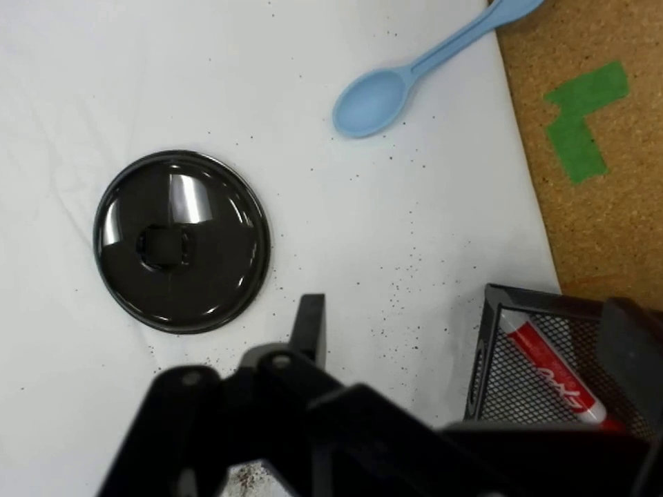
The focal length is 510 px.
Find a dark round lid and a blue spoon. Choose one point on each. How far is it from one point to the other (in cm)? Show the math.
Dark round lid: at (219, 276), depth ≈ 33.2 cm
Blue spoon: at (371, 104), depth ≈ 31.3 cm
Gap across the image ≈ 14.7 cm
Depth gap = 33.2 - 31.3 = 1.9 cm
Straight-line distance = √(gap across the image² + depth gap²) = √(14.7² + 1.9²) = 14.8 cm
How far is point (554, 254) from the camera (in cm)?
31.9
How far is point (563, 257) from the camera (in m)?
0.32
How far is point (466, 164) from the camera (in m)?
0.31
